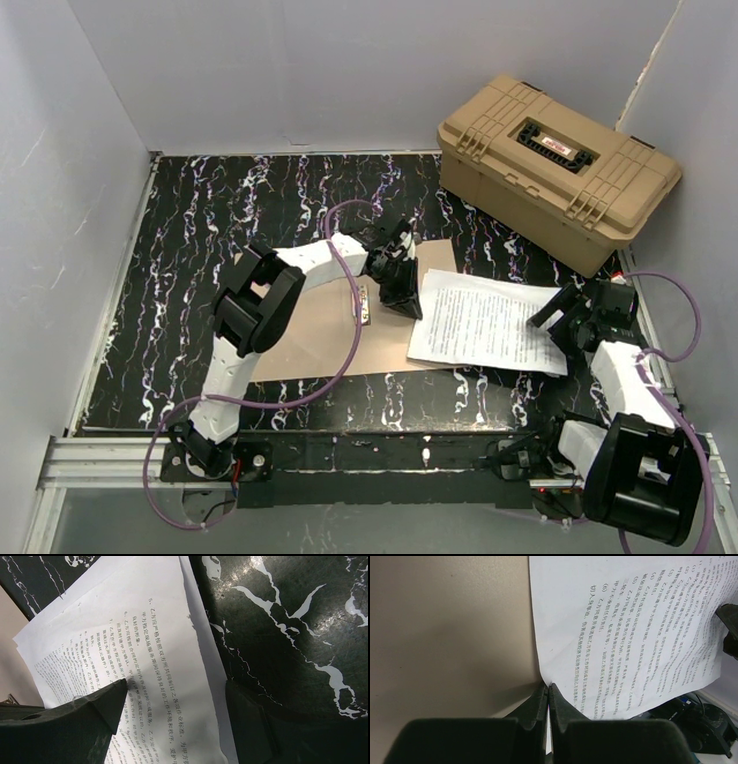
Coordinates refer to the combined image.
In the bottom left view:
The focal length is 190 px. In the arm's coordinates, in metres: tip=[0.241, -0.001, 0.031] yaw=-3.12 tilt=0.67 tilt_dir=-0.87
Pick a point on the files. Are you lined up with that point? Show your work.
Files: pixel (130, 621)
Spot straight below the gripper: (174, 684)
Gap right in the picture ≈ -0.037 m
Gap up in the picture ≈ 0.048 m
Picture right, in the arm's axes = (cos(yaw), sin(yaw)) = (cos(-3.12), sin(-3.12)) = (-1.000, -0.022)
Picture up, in the arm's axes = (-sin(yaw), cos(yaw)) = (0.022, -1.000)
Move = gap right × picture right + gap up × picture up = -0.037 × (-1.000, -0.022) + 0.048 × (0.022, -1.000) = (0.038, -0.047) m
New position = tip + move = (0.241, -0.001) + (0.038, -0.047) = (0.279, -0.048) m
Length of the move = √(0.038² + (-0.047)²) = 0.060 m
Lined up (within 0.02 m)? 0.060 ≥ 0.02, so no
